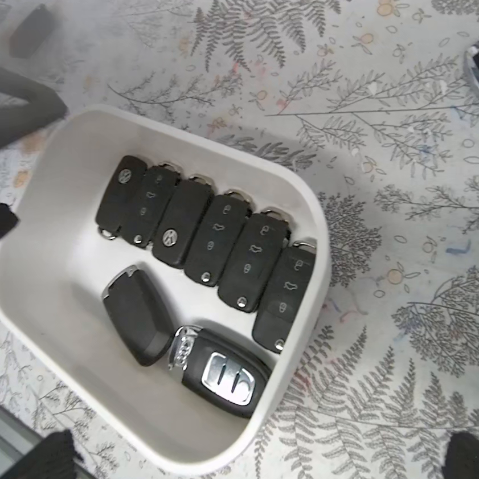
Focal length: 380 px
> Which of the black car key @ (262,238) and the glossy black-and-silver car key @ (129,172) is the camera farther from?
glossy black-and-silver car key
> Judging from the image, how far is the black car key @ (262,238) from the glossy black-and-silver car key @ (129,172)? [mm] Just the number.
138
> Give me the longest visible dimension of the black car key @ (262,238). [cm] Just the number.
6.4
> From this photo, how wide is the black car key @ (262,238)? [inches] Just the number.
1.2
